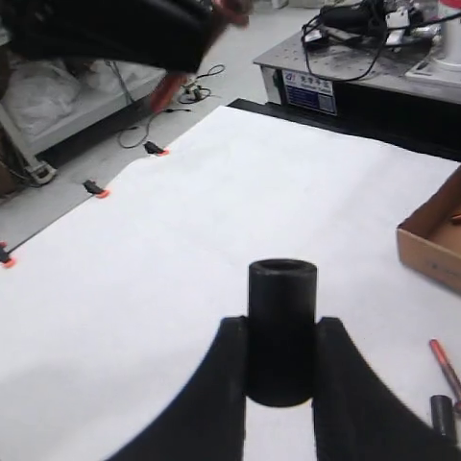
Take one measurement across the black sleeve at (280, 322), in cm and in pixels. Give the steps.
Physical size ≈ 3.4 cm
Edges: (279, 407), (282, 258)
Size in pixels = √((282 − 279)² + (407 − 258)²) = 149 px
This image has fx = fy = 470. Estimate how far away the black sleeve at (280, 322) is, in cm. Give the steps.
Depth = focal length × physical size ÷ size in pixels = 470 × 3.4 ÷ 149 = 10.7 cm
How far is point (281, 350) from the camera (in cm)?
10.8
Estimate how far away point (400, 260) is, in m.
0.493
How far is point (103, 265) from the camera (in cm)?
60.3
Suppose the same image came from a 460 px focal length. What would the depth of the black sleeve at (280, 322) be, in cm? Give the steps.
Depth = focal length × physical size ÷ size in pixels = 460 × 3.4 ÷ 149 = 10.5 cm
